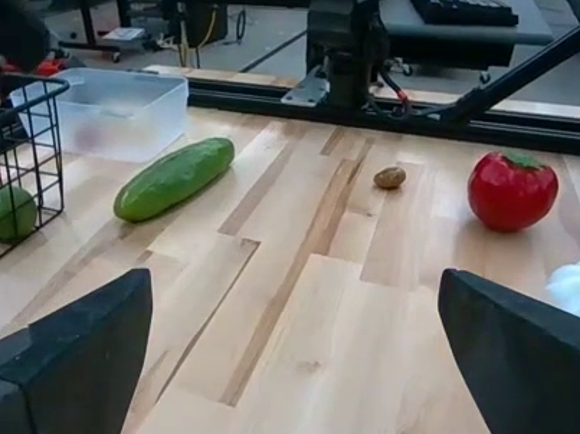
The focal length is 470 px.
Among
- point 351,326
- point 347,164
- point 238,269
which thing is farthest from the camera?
point 347,164

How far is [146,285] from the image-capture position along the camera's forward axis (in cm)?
10.0

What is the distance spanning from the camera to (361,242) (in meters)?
0.405

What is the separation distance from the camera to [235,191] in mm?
472

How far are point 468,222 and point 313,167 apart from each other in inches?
6.72

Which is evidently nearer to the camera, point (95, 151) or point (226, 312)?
point (226, 312)

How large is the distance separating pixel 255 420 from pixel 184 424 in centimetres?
3.9

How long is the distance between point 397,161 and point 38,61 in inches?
15.66

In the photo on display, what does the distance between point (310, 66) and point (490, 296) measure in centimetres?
69.2

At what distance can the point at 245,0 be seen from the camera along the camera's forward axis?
3.140 feet

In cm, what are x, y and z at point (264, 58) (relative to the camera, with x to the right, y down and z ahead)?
(-21.9, -131.2, 381.2)

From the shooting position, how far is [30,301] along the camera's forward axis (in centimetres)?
33.1

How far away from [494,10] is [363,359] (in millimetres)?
782

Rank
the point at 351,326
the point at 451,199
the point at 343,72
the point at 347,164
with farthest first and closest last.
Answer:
the point at 343,72
the point at 347,164
the point at 451,199
the point at 351,326

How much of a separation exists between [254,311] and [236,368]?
50 mm

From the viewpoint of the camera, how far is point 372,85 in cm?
75.1

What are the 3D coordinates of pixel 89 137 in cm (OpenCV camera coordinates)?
(-23.3, -9.3, 52.3)

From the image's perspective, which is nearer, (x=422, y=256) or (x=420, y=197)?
(x=422, y=256)

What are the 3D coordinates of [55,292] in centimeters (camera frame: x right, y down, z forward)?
(-17.7, 5.7, 33.9)

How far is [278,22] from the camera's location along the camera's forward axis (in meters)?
5.142

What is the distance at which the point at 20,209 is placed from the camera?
376mm

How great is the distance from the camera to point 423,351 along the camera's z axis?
306mm

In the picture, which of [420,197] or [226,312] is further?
[420,197]
